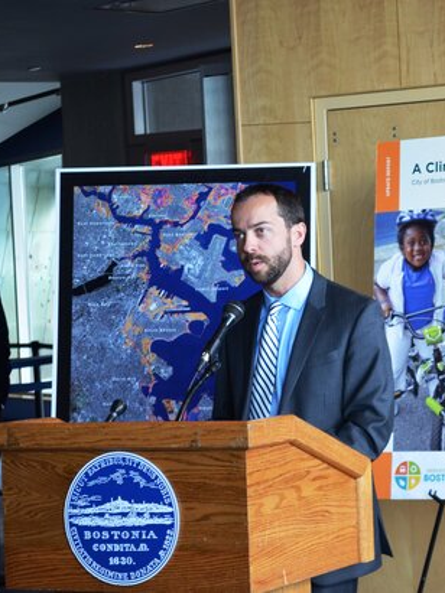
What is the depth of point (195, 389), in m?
2.728
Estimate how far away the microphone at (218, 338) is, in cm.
276.0
